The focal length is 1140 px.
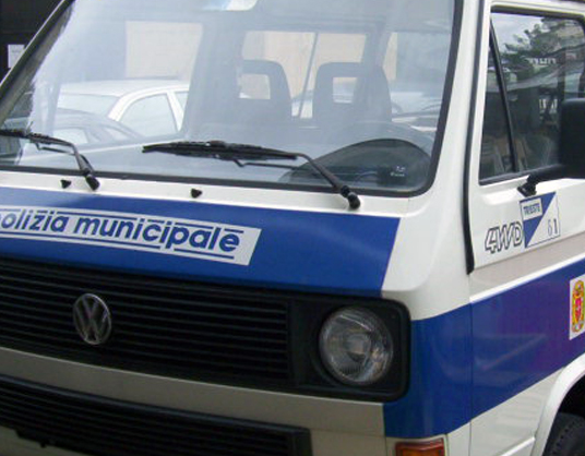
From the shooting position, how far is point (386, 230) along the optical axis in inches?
125

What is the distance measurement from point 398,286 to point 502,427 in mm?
689

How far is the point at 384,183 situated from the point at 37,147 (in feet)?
4.48

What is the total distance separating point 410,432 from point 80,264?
114 centimetres

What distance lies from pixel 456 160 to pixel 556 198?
24.4 inches

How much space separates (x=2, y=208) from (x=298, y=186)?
105cm

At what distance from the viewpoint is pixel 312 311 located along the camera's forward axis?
3.17m

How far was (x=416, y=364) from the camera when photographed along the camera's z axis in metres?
3.08

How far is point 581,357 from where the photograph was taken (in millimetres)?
3933

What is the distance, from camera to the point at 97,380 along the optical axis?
11.6 ft

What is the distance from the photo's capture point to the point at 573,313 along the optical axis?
3883mm

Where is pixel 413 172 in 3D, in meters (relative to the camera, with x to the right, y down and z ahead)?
(0.36, -0.16, 3.39)

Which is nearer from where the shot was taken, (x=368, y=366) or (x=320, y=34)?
(x=368, y=366)

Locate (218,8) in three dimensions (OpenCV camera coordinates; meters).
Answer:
(-0.26, -0.79, 4.15)

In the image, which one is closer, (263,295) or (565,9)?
(263,295)

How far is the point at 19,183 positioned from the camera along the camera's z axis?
393 cm

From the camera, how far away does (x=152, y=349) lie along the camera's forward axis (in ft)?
11.3

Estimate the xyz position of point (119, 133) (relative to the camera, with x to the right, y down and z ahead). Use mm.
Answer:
(-619, -340, 4198)

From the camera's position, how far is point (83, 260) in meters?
3.52

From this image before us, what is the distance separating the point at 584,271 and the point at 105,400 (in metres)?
1.70
